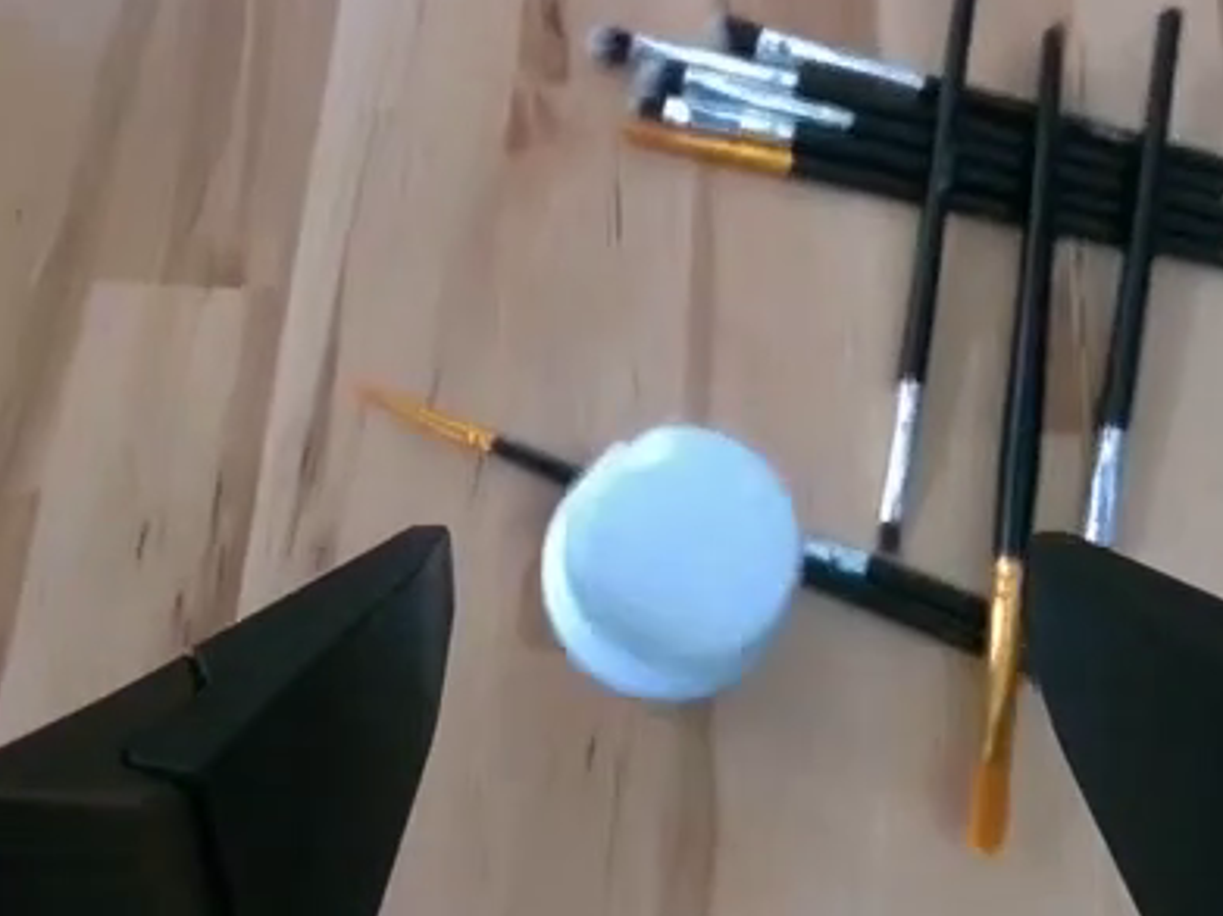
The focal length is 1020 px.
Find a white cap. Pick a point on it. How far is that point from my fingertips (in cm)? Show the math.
Where the fingertips would meet: pixel (741, 595), depth ≈ 11.0 cm
White cap: pixel (674, 539), depth ≈ 11.2 cm
Ahead = object depth − fingertip depth = 11.2 − 11.0 = 0.2 cm
Right of the fingertips ≈ -0.7 cm
Down from the fingertips ≈ -0.6 cm
Distance = √(ahead² + right² + down²) = √(0.2² + (-0.7)² + (-0.6)²) = 0.9 cm
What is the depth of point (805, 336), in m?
0.226
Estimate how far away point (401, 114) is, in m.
0.237
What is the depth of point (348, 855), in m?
0.080
